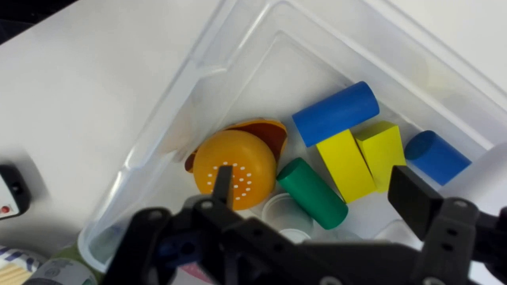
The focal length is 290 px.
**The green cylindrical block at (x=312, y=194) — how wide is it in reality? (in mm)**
28 mm

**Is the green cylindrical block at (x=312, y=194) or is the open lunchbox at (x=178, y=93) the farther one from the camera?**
the green cylindrical block

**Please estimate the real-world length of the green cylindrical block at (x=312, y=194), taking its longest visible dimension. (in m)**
0.065 m

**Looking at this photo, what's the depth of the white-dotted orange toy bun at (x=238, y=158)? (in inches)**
9.0 in

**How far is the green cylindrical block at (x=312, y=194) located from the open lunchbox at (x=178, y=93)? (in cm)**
14.4 cm

